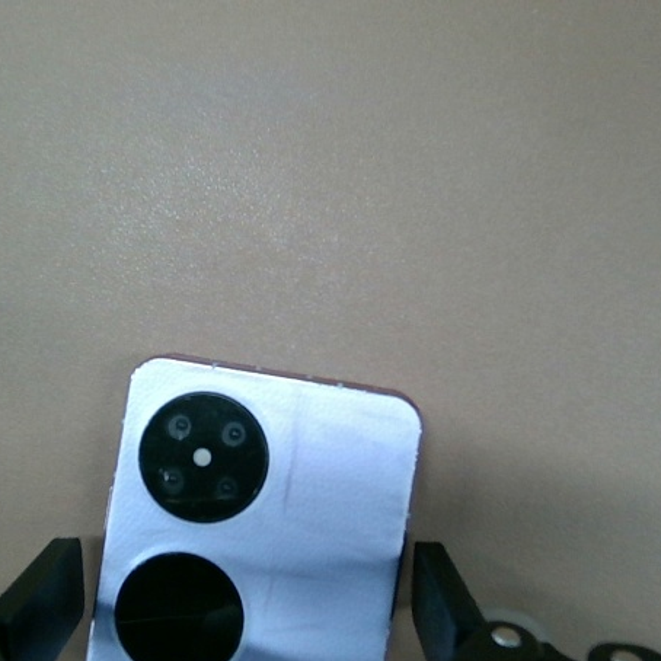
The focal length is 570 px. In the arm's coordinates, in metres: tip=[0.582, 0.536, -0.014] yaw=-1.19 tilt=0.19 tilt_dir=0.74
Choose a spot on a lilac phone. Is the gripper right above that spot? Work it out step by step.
Lilac phone: at (287, 481)
Going straight down, the gripper lands at: (253, 556)
Offset right in the image: about 0.011 m
Offset up in the image: about 0.026 m
Image right, in the arm's axes = (cos(yaw), sin(yaw)) = (cos(-1.19), sin(-1.19)) = (0.372, -0.928)
Image up, in the arm's axes = (-sin(yaw), cos(yaw)) = (0.928, 0.372)
Move = offset right * image right + offset up * image up = 0.011 * (0.372, -0.928) + 0.026 * (0.928, 0.372) = (0.028, -0.001) m
Goal = tip + move = (0.582, 0.536) + (0.028, -0.001) = (0.610, 0.535) m
Length of the move = sqrt(0.028^2 + (-0.001)^2) = 0.028 m
Lined up (within 0.02 m)? 0.028 >= 0.02, so no
